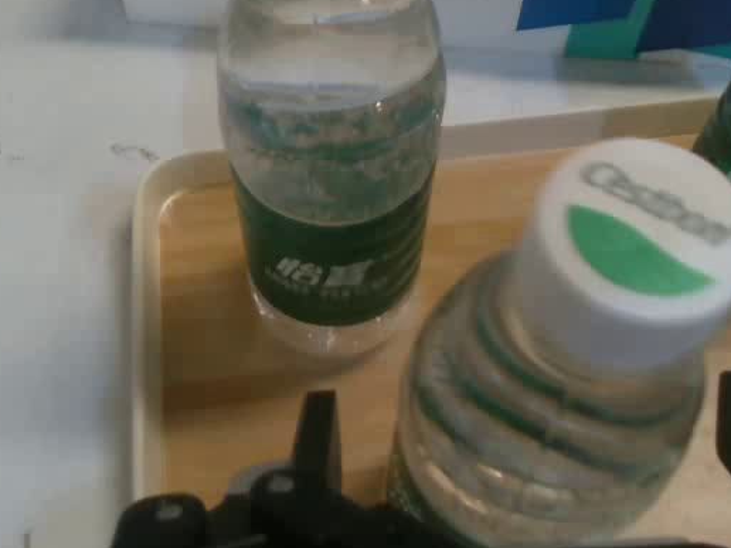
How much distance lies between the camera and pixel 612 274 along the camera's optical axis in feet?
0.387

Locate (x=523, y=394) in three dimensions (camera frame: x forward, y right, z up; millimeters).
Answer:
(143, 26, -20)

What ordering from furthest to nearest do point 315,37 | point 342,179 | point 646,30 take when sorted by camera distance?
point 646,30 > point 342,179 > point 315,37

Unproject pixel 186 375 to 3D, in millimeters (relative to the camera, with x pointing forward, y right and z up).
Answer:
(309, -64, -37)

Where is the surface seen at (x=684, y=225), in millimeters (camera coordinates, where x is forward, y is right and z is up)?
(122, 45, 7)

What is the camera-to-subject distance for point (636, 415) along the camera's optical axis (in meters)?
0.141

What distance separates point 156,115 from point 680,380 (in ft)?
0.947

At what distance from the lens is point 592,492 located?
156mm

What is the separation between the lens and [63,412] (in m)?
0.305

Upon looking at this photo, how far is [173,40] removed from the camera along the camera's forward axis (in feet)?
1.303

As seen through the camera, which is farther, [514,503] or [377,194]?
[377,194]

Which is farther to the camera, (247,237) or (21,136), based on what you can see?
(21,136)

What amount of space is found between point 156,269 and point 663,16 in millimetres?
240

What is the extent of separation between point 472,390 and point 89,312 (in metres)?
0.211

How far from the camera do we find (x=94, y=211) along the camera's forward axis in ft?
1.142

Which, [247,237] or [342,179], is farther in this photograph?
[247,237]

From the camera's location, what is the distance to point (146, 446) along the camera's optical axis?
11.29 inches

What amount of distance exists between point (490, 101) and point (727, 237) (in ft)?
0.892

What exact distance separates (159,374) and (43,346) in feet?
0.153

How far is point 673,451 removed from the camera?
15.3cm

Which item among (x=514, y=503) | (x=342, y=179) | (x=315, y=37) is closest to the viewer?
(x=514, y=503)

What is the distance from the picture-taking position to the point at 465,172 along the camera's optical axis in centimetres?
35.8

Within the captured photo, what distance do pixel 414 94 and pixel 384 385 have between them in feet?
0.437
